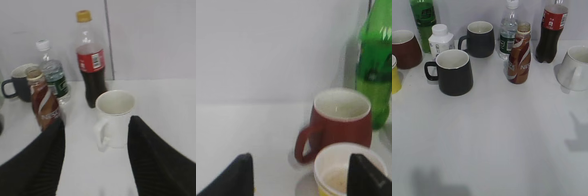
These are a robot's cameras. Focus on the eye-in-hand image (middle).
Q1. Checking: how far is the spot at (350,80) from the spot at (343,57) in cm? A rough figure will do.
A1. 5 cm

Q2. From the spot at (299,94), how far is the spot at (360,32) in cm? A rough figure will do.
A2. 19 cm

Q3. Is the spot at (239,110) out past 90 cm from the camera?
A3. nope

Q4. Let me check the distance from the spot at (239,110) to the spot at (272,138). (Unit: cm) A rough figure will do.
A4. 12 cm

Q5. What's the range from the camera to the spot at (360,32) in cm? A rough figure will do.
A5. 44 cm

